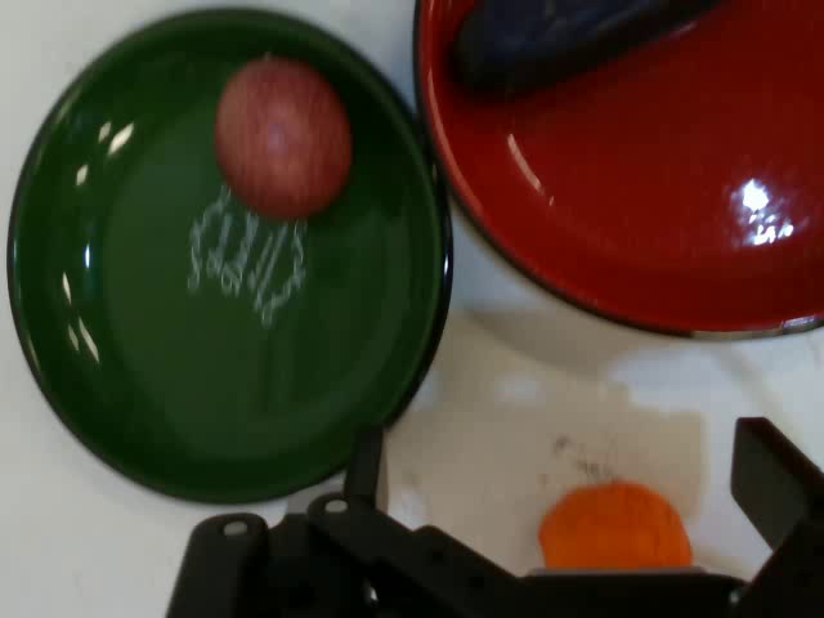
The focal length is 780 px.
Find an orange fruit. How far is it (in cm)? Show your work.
Pixel: (613, 527)
Edge pixels: (540, 525), (684, 525)
Size in the image = 684 − 540 = 144 px
Physical size ≈ 5.8 cm
Distance = focal length × physical size ÷ size in the image = 780 × 5.8 ÷ 144 = 31.4 cm
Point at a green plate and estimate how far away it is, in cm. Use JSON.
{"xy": [156, 372], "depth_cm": 40.1}
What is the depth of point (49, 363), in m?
0.404
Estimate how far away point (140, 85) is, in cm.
38.2
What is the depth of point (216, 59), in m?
0.364
